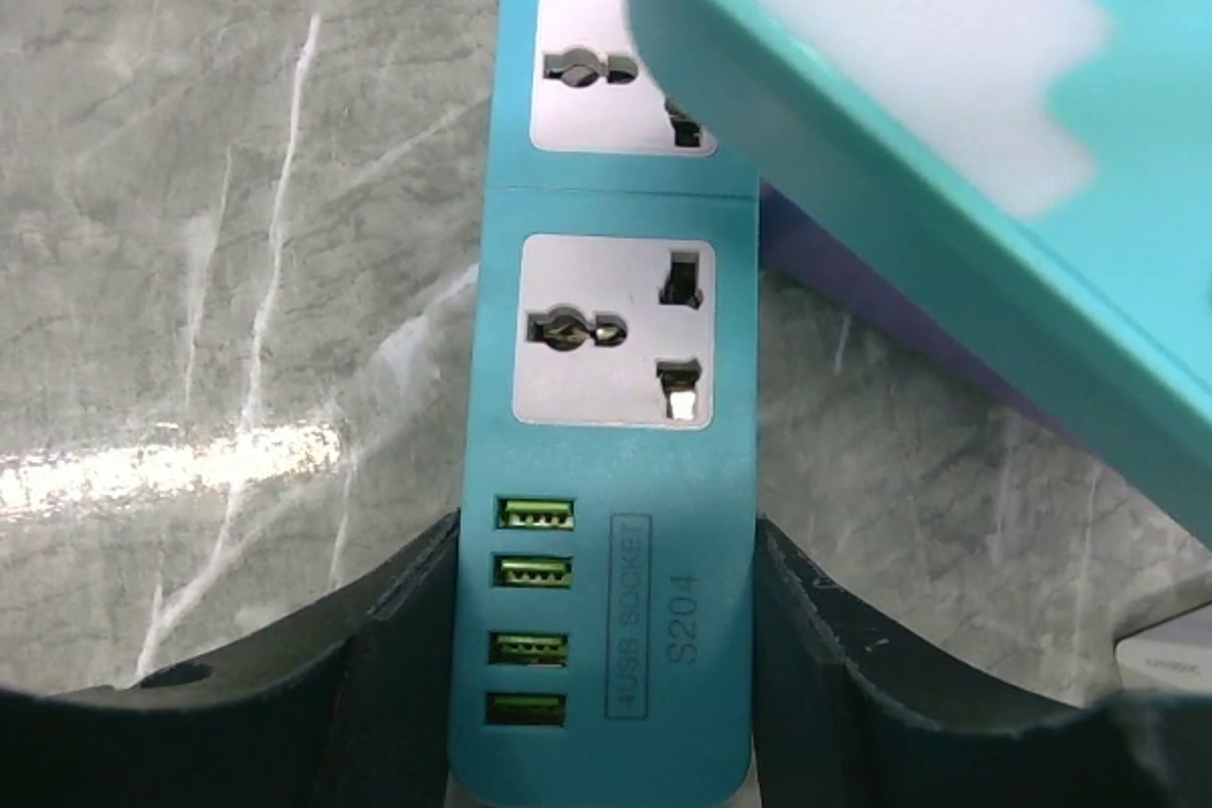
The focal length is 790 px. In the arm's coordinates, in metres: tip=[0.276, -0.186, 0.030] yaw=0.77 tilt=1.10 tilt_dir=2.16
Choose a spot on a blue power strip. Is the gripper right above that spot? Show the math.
Blue power strip: at (602, 641)
Going straight down, the gripper lands at: (612, 533)
Gap right in the picture ≈ -0.008 m
Gap up in the picture ≈ -0.018 m
Picture right, in the arm's axes = (cos(yaw), sin(yaw)) = (cos(0.77), sin(0.77)) = (0.718, 0.696)
Picture up, in the arm's axes = (-sin(yaw), cos(yaw)) = (-0.696, 0.718)
Move = gap right × picture right + gap up × picture up = -0.008 × (0.718, 0.696) + (-0.018) × (-0.696, 0.718) = (0.007, -0.018) m
Target = tip + move = (0.276, -0.186) + (0.007, -0.018) = (0.283, -0.204) m
Distance to move = √(0.007² + (-0.018)²) = 0.019 m
Lined up (within 0.02 m)? 0.019 < 0.02, so yes
